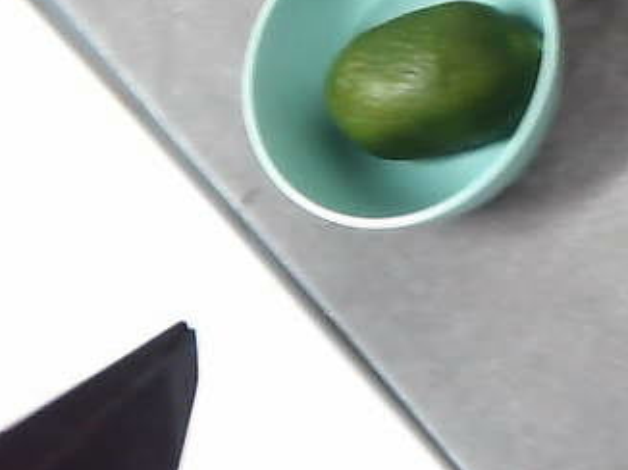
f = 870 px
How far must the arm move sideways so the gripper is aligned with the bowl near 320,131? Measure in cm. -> Something like 4.4 centimeters to the left.
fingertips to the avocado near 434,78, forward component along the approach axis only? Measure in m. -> 0.184 meters ahead.
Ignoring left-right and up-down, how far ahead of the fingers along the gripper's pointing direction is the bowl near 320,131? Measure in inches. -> 8.5 inches from the fingertips.
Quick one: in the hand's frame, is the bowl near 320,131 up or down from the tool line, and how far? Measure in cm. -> You'd move 5.0 centimeters down.
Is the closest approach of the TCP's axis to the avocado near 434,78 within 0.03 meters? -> Yep
